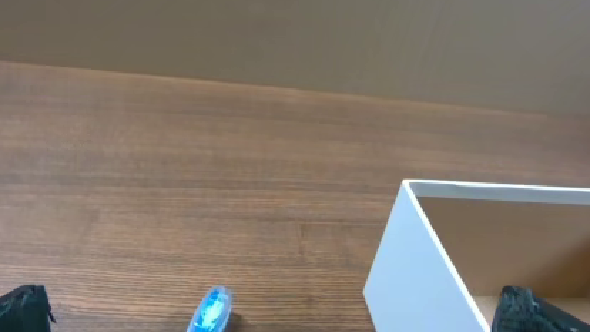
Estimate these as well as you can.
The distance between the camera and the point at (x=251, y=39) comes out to 0.580 meters.
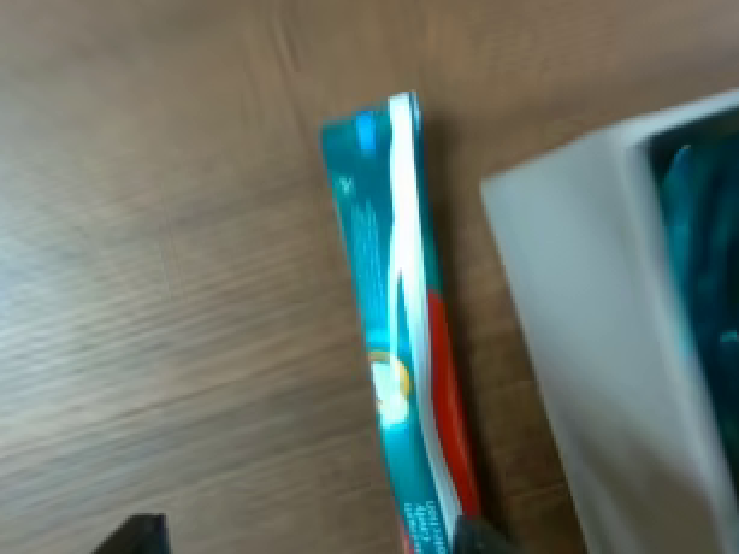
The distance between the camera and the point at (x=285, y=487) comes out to 0.217 meters.
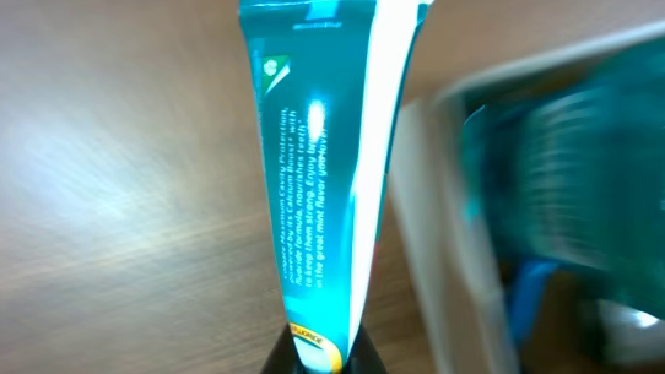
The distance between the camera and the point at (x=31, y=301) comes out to 0.203 meters.
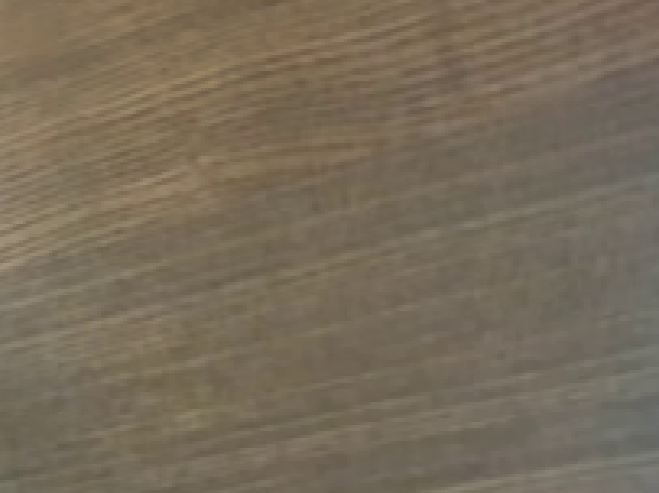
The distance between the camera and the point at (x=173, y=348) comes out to 0.300 meters.
